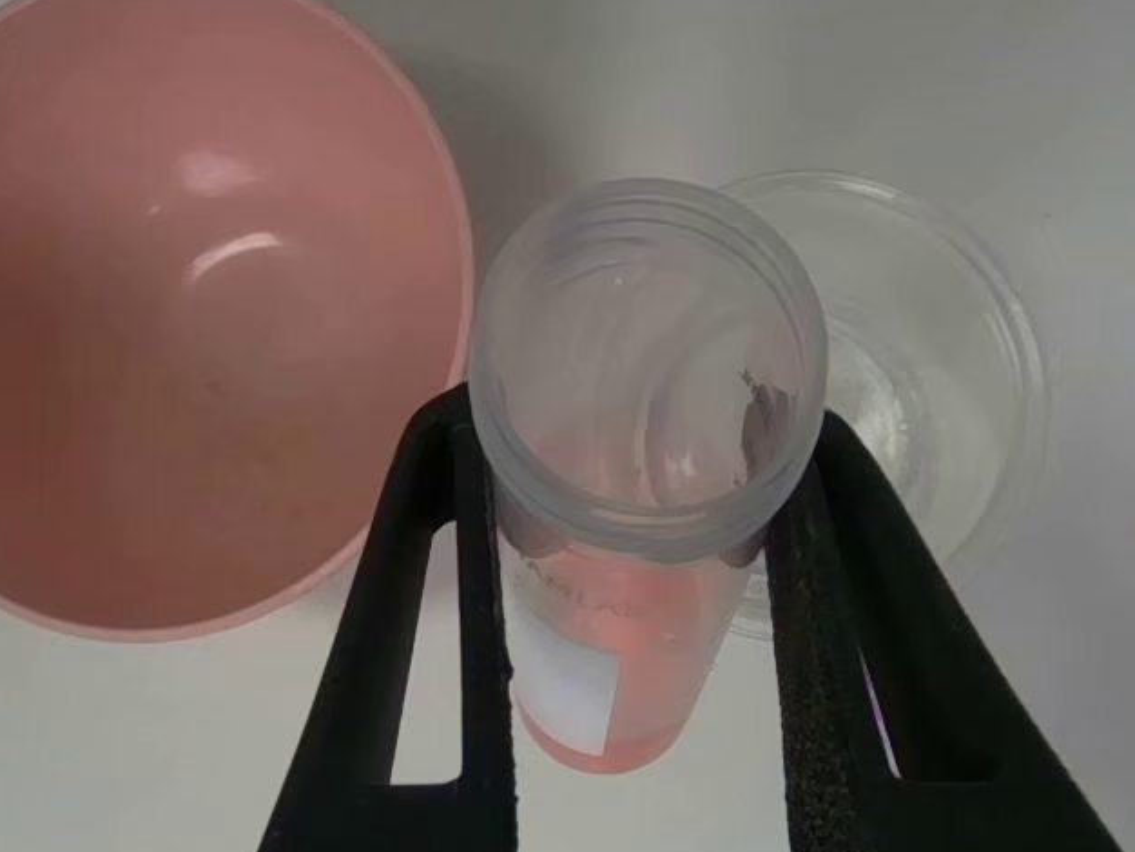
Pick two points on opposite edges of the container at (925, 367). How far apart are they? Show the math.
Physical size ≈ 10.1 cm
Edges: (837, 172), (1007, 523)
Size in the image = √((1007 − 837)² + (523 − 172)²) = 390 px
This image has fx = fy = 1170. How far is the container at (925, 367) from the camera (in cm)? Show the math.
Depth = focal length × physical size ÷ size in the image = 1170 × 10.1 ÷ 390 = 30.3 cm
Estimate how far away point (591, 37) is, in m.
0.32
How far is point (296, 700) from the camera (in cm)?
32.7
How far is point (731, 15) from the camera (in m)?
0.32
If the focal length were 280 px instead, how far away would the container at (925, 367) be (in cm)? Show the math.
Depth = focal length × physical size ÷ size in the image = 280 × 10.1 ÷ 390 = 7.3 cm
